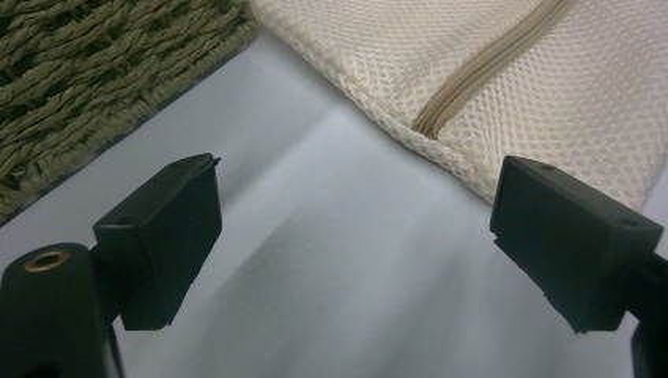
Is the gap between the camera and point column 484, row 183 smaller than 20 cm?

yep

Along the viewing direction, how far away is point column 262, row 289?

Roughly 0.107 m.

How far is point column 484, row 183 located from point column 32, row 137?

About 0.151 m apart.

